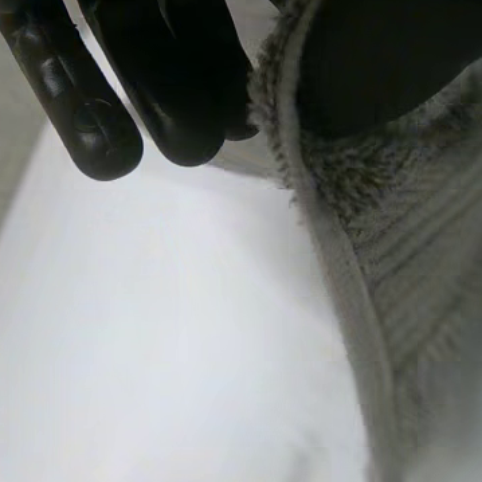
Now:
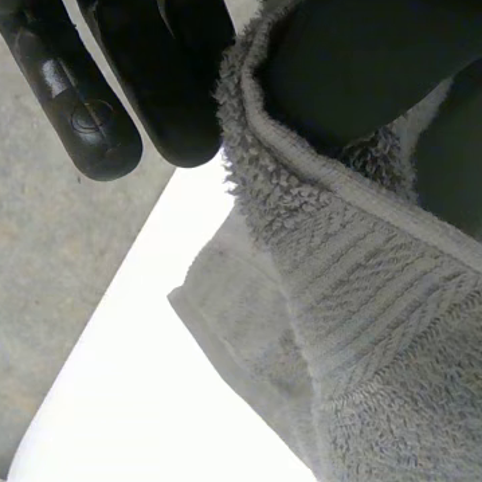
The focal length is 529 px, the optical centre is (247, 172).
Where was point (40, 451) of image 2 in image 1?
out of view
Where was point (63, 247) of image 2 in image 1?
out of view
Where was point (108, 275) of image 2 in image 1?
[16, 181]
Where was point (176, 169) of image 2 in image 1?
hidden
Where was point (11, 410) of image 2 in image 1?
out of view
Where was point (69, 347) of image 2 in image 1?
out of view
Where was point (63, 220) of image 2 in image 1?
out of view
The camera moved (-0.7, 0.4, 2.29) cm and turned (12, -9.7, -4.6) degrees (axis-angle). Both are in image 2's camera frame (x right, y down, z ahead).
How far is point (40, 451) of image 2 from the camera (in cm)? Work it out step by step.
Match in image 1: out of view, so can't triangulate
Depth by eye ≈ 57.1 cm
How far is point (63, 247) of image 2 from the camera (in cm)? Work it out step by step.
Match in image 1: out of view, so can't triangulate
Depth by eye ≈ 65.5 cm
